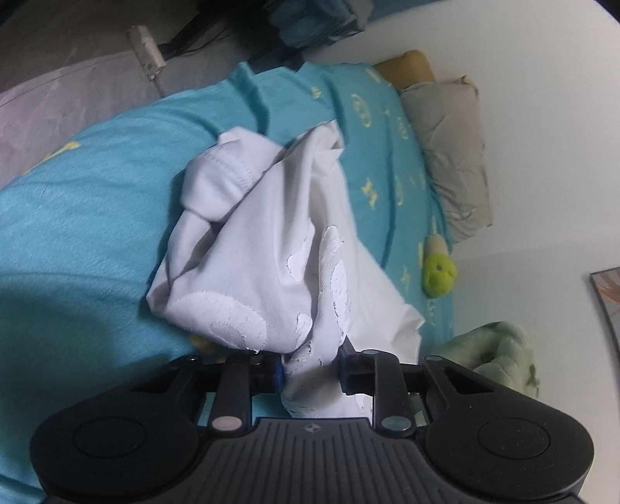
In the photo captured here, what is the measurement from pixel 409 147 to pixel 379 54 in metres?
0.536

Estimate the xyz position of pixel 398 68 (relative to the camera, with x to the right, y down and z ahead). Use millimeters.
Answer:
(329, -778, 884)

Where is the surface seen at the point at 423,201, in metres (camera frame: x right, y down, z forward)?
(0.356, -0.222, 0.871)

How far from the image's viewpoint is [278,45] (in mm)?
745

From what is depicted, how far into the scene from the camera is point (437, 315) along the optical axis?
0.854 meters

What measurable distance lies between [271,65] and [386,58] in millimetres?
494

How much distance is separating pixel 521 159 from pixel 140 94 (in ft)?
4.882

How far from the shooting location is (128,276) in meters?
0.132

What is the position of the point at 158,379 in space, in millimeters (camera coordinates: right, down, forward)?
(-50, 35, 78)

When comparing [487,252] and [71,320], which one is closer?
[71,320]

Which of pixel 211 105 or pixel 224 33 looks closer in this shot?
pixel 211 105

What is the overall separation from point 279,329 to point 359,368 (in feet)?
0.118

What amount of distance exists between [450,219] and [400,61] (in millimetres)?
677

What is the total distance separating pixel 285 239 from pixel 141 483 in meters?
0.115

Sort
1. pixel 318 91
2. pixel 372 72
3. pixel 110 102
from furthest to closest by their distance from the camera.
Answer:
pixel 372 72 > pixel 110 102 > pixel 318 91

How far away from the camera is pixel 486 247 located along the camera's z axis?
138.9 centimetres

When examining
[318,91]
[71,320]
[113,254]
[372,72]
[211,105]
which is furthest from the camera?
[372,72]

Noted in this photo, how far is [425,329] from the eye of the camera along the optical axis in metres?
0.712

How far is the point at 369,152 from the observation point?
47.9 centimetres

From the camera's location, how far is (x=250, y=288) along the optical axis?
4.64 inches

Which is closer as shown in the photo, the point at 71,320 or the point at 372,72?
the point at 71,320

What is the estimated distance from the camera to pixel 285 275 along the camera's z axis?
12.8 centimetres

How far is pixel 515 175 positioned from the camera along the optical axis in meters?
1.082
